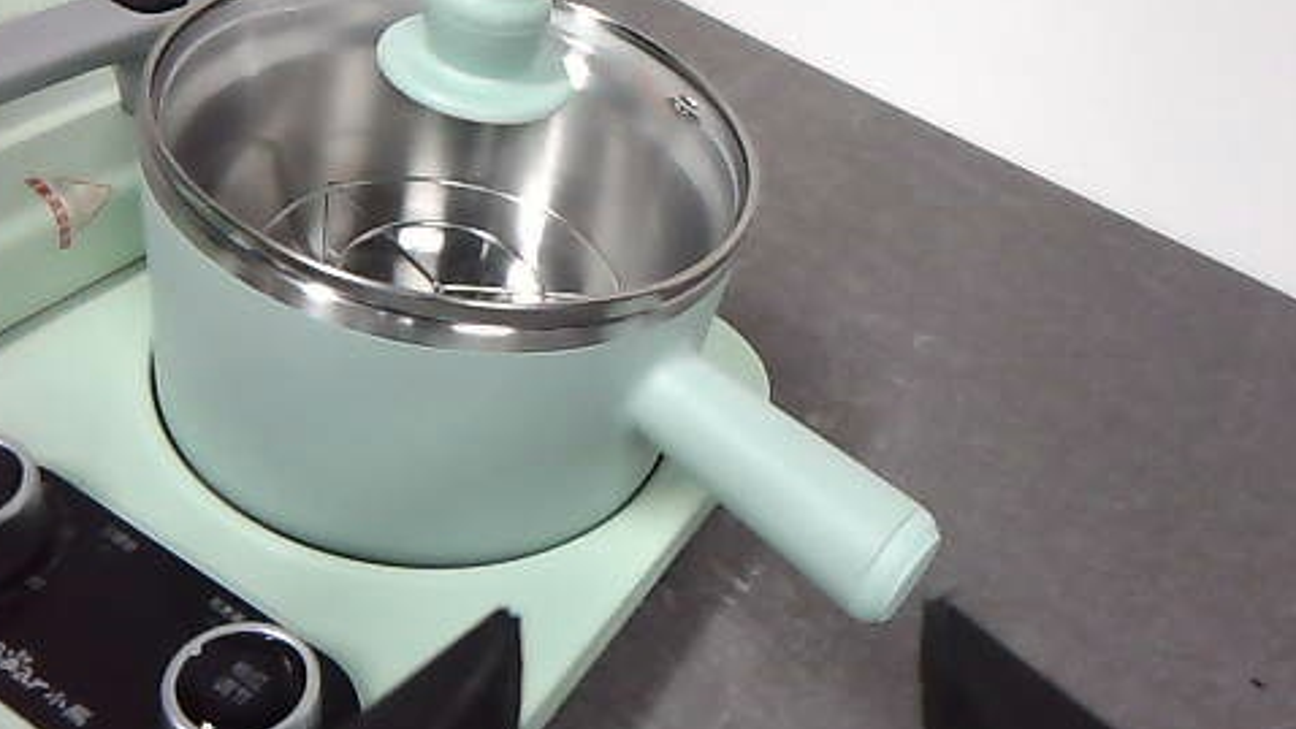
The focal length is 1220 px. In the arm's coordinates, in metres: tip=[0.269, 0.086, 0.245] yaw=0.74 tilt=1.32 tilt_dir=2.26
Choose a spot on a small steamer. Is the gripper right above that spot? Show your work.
Small steamer: pixel (375, 413)
Spot straight below the gripper: below the picture
Gap right in the picture ≈ -0.062 m
Gap up in the picture ≈ 0.142 m
Picture right, in the arm's axes = (cos(yaw), sin(yaw)) = (cos(0.74), sin(0.74)) = (0.738, 0.674)
Picture up, in the arm's axes = (-sin(yaw), cos(yaw)) = (-0.674, 0.738)
Move = gap right * picture right + gap up * picture up = -0.062 * (0.738, 0.674) + 0.142 * (-0.674, 0.738) = (-0.141, 0.063) m
New position = tip + move = (0.269, 0.086) + (-0.141, 0.063) = (0.128, 0.149) m
Distance to move = sqrt((-0.141)^2 + 0.063^2) = 0.154 m
Lined up (within 0.02 m)? 0.154 >= 0.02, so no
